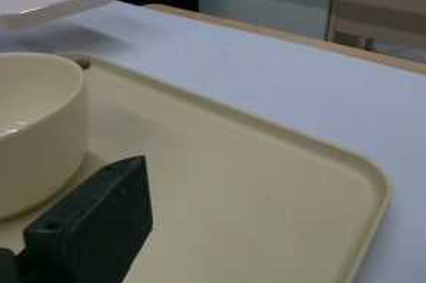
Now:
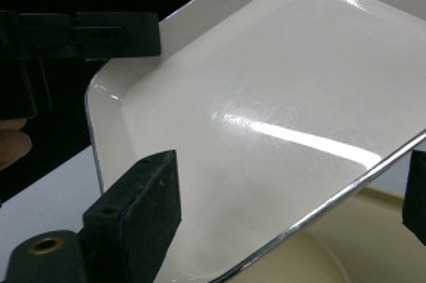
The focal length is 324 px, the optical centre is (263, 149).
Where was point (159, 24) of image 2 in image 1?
out of view
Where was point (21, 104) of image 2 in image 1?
out of view
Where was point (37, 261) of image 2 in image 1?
on the gripper
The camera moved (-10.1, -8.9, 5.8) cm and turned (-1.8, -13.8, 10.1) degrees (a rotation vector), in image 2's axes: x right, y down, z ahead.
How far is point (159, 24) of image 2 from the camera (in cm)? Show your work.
Same point in image 1: out of view, so can't triangulate
Depth ≈ 18.1 cm
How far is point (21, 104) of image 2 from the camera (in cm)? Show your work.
Same point in image 1: out of view, so can't triangulate
Depth ≈ 15.7 cm
